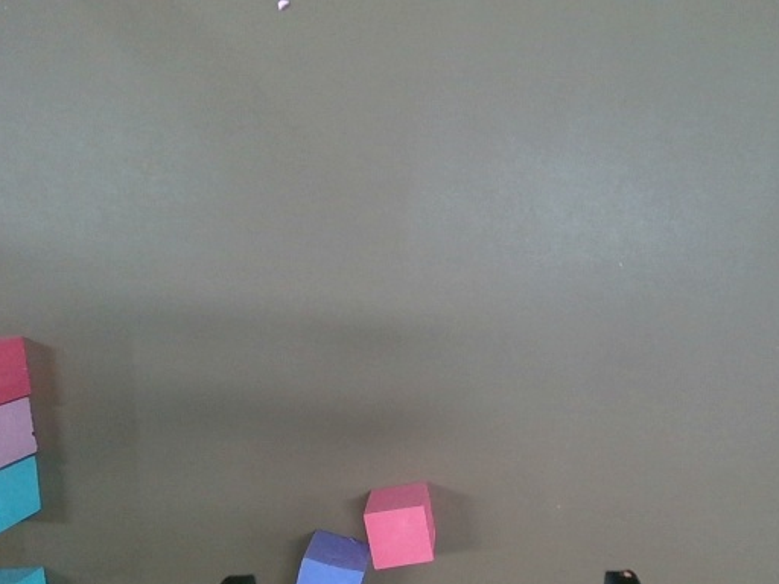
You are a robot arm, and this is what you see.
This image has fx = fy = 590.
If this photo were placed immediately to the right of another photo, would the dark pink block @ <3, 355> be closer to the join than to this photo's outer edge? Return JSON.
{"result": "yes"}

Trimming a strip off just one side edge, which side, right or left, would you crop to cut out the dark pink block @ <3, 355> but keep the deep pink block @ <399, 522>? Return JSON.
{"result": "left"}

